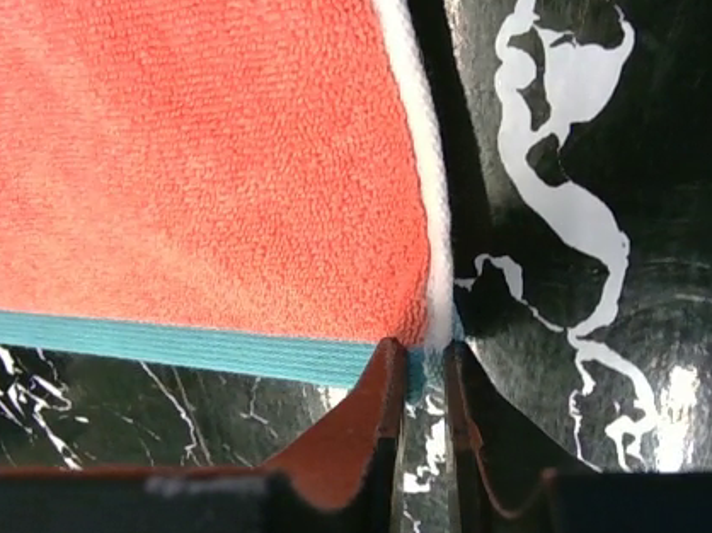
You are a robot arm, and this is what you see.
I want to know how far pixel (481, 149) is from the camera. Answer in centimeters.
13 cm.
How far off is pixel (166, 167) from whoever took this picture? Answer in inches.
6 in.
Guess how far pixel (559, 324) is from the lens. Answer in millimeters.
139 mm.
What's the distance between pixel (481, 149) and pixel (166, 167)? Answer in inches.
3 in.
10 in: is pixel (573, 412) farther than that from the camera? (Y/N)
N.
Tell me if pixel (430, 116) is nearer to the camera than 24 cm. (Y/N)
Y.
